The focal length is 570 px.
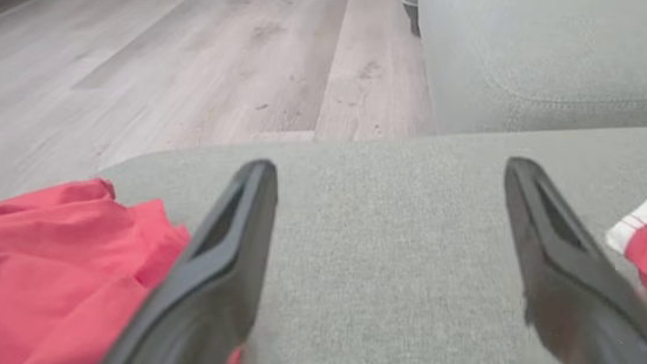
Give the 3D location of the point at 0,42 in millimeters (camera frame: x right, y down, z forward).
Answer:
(-1163, -507, 2154)

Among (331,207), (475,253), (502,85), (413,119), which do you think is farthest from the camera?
(413,119)

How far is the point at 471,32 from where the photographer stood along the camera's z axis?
79.2 centimetres

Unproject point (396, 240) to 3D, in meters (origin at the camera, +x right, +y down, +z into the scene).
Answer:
(0.042, 0.032, 0.324)

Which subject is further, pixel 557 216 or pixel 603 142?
pixel 603 142

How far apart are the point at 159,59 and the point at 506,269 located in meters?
1.733

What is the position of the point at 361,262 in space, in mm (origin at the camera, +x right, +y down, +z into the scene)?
(21, 43, 311)

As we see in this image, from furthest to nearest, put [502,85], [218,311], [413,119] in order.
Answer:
[413,119], [502,85], [218,311]

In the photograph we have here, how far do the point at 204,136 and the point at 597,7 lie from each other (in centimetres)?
89.8

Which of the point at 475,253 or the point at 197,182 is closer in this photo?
the point at 475,253

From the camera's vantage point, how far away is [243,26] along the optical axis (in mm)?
2097

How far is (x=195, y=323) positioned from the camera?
0.072m

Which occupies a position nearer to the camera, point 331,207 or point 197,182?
point 331,207

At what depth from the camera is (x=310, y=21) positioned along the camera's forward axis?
208.7 centimetres

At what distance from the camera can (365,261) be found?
1.026 ft

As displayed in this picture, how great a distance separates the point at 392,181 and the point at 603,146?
6.37 inches

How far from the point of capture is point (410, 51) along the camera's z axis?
1.724 meters

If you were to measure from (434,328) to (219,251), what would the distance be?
20.3 cm

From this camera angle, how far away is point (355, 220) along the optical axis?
350 mm

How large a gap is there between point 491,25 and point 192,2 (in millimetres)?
1962

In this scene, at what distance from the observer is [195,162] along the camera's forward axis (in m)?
0.463

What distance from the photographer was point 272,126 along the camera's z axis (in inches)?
53.25

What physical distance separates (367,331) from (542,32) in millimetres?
552
